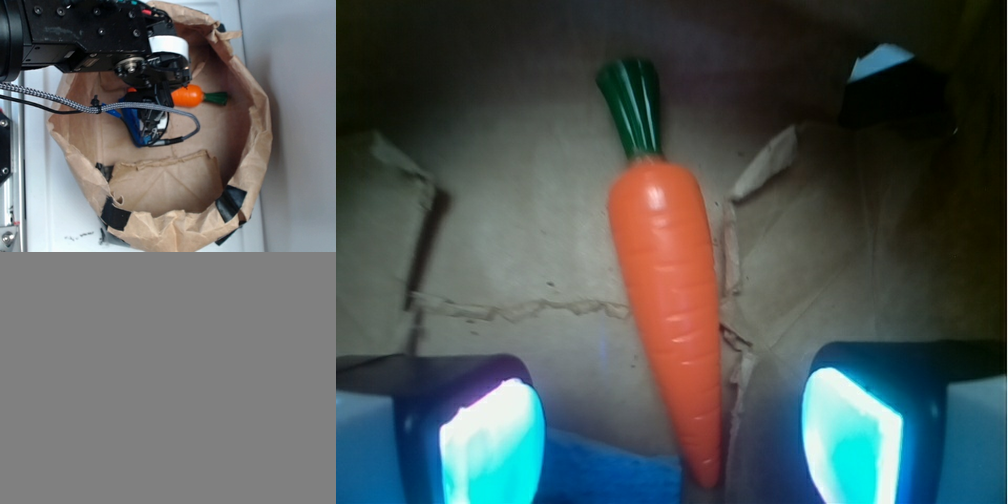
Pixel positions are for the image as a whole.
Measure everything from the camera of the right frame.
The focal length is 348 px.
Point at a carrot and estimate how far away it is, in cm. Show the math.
Pixel: (666, 304)
Opposite edges: (623, 282), (714, 263)
Apparent span = √((714 - 623)² + (282 - 263)²) = 93 px
Physical span ≈ 2.6 cm
Depth = focal length · physical span / apparent span = 348 · 2.6 / 93 = 9.7 cm
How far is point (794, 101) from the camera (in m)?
0.118
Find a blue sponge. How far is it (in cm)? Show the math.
Pixel: (611, 474)
Opposite edges: (543, 467), (680, 467)
Apparent span = 680 - 543 = 137 px
Physical span ≈ 3.5 cm
Depth = focal length · physical span / apparent span = 348 · 3.5 / 137 = 8.9 cm
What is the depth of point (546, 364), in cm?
10.8
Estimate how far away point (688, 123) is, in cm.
11.9
